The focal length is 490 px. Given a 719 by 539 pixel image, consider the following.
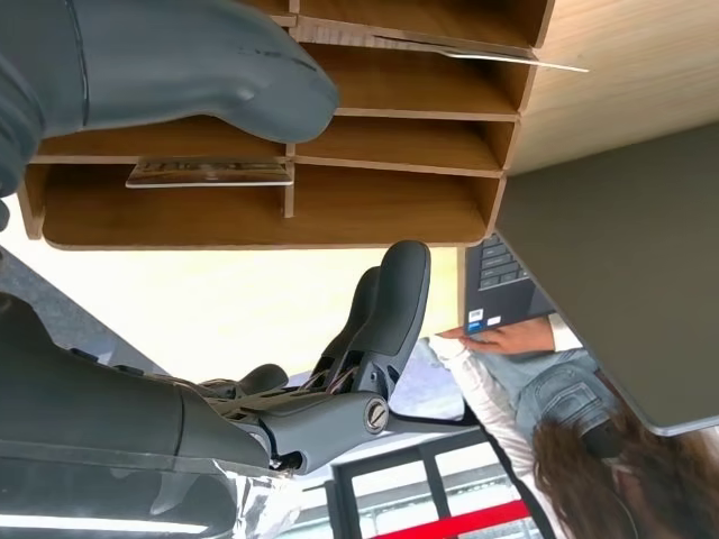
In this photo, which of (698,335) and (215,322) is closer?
(698,335)

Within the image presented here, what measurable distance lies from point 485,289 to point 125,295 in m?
0.362

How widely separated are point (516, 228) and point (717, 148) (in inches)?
6.74

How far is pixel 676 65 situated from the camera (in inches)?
14.19

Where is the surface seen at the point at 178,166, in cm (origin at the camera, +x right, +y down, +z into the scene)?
(-6.8, -3.8, 17.7)

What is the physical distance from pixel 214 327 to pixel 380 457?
3.066m

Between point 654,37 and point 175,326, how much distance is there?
0.465 meters

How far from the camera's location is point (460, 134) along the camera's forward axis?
0.240 meters

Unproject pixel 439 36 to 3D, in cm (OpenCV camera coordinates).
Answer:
(3.1, -9.2, 19.3)

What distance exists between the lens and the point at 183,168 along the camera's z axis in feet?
0.576

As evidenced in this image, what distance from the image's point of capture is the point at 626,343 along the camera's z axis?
0.233m

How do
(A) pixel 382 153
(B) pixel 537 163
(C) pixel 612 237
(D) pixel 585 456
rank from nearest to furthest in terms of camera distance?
(A) pixel 382 153, (C) pixel 612 237, (B) pixel 537 163, (D) pixel 585 456

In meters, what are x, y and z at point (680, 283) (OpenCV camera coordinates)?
(0.167, 0.007, 0.260)

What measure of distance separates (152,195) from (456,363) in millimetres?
815

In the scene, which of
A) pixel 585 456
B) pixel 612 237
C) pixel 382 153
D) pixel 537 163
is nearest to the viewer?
pixel 382 153

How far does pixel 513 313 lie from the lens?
1.936ft

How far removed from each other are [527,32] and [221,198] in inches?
5.88

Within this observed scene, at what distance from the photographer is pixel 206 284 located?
1.458 ft

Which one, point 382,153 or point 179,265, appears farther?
point 179,265

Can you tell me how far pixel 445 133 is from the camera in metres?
0.238

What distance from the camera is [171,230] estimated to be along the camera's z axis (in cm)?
19.7

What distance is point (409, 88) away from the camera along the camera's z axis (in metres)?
0.215

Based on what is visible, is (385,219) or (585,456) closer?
(385,219)
